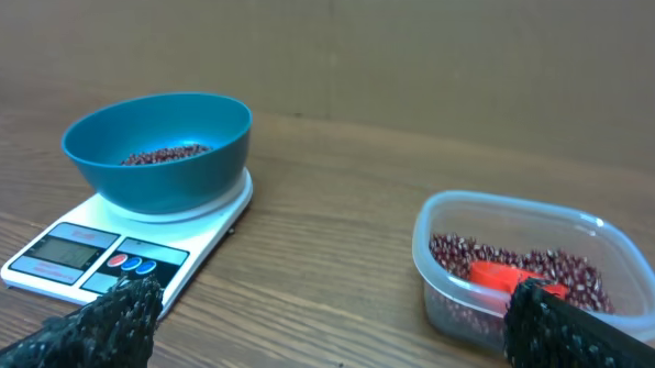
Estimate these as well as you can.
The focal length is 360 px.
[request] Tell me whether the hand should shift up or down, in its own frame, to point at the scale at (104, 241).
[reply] To aim directly at the scale at (104, 241), the end effector must shift, in its own frame, down.
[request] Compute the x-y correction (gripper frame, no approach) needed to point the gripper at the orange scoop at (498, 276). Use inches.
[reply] The gripper should go 4.7 inches to the right and 4.4 inches down.
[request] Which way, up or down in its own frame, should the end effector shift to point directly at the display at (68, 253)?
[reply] To aim directly at the display at (68, 253), the end effector must shift, in its own frame, down.
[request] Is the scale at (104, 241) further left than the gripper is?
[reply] yes
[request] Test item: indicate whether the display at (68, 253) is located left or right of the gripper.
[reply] Left!
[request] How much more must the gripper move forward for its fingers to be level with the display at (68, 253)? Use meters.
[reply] 0.177 meters more.
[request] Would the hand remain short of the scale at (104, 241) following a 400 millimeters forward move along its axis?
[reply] no
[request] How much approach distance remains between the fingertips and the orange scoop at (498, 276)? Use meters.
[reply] Close to 0.137 meters.
